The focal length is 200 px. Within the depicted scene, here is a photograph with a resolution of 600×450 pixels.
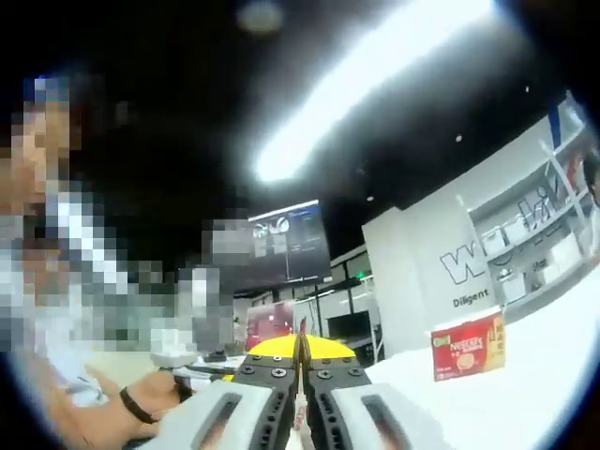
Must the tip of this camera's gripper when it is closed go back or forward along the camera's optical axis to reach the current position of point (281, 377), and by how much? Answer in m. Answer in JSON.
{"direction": "back", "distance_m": 0.063}

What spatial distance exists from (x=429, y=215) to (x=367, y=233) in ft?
3.541

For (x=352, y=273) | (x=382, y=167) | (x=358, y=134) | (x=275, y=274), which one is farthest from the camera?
(x=352, y=273)

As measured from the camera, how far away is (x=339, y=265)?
436.9 cm

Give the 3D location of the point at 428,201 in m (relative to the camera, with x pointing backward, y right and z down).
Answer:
(-2.546, 1.941, -0.626)

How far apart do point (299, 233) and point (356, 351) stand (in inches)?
88.32

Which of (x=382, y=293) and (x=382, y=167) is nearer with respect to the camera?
(x=382, y=167)

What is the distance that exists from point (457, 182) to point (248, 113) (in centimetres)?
286.1

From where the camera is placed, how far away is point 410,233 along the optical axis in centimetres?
274.0

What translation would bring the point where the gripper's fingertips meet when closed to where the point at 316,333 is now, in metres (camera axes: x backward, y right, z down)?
(-4.237, 0.327, 2.121)

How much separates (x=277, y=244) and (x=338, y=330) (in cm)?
324.4

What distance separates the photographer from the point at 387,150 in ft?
6.493

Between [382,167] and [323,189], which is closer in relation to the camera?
[382,167]

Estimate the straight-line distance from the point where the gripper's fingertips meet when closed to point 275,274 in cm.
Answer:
67.2

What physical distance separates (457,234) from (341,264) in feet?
8.633

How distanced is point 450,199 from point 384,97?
69.54 inches

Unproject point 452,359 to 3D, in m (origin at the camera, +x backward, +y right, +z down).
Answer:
(-0.375, 0.439, 0.344)

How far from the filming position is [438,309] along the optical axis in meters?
2.140

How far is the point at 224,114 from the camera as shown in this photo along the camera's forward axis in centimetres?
144.2

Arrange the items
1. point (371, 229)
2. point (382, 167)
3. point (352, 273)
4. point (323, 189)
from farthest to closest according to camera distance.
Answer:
point (352, 273) → point (371, 229) → point (323, 189) → point (382, 167)

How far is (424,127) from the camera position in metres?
1.643

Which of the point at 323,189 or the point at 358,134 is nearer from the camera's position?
the point at 358,134

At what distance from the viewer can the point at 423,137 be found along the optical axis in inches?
68.94

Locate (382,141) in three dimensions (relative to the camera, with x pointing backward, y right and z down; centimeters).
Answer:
(-187.4, 90.1, -112.5)

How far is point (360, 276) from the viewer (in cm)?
385.6

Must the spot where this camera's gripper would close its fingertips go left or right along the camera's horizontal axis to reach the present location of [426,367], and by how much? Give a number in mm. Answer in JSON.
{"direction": "right", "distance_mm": 478}

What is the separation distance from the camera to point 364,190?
8.343ft
